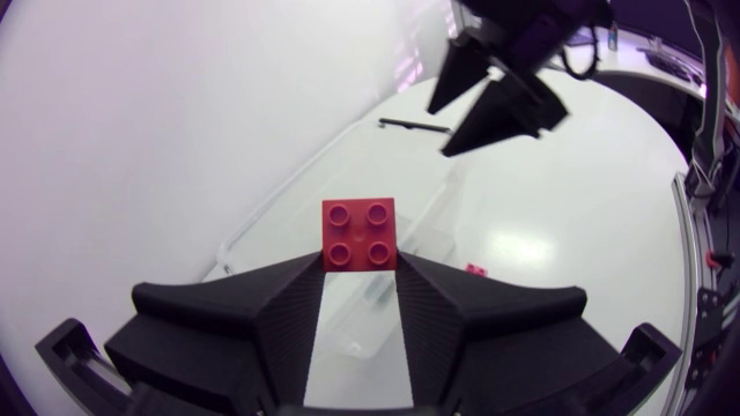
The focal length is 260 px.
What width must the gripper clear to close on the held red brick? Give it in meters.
Best guess: 0.029m.

